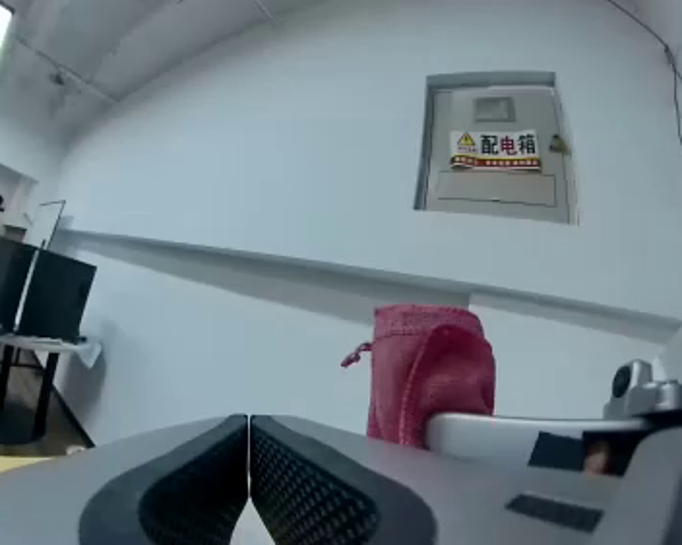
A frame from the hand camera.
Q1. Taking 200 in as the threshold, is the surface at <152, 121> beyond it from the camera?
A1. no

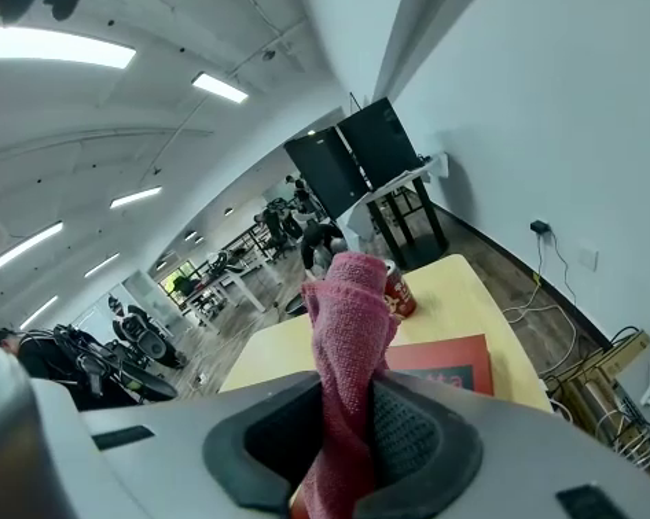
Q2. Taking 200 in as the threshold, is the surface at <430, 253> beyond it from the camera?
A2. no

